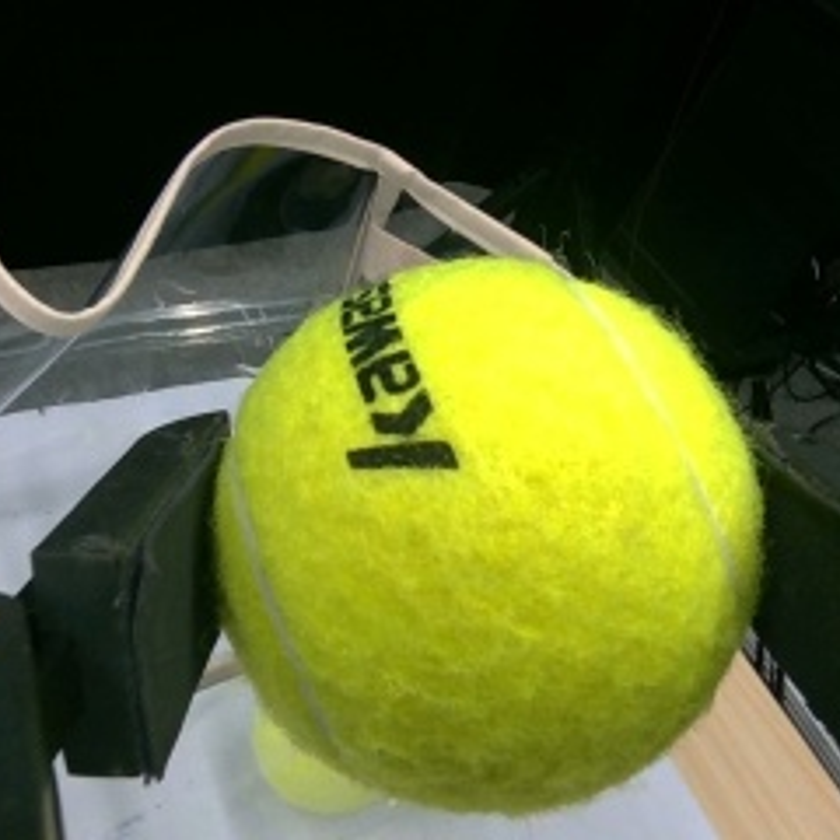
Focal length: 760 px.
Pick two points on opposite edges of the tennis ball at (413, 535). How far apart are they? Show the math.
Physical size ≈ 5.7 cm
Endpoints: (218, 535), (757, 535)
Size in pixels = 757 - 218 = 539 px
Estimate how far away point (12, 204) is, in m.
1.113
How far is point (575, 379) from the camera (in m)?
0.074
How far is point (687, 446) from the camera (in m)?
0.075
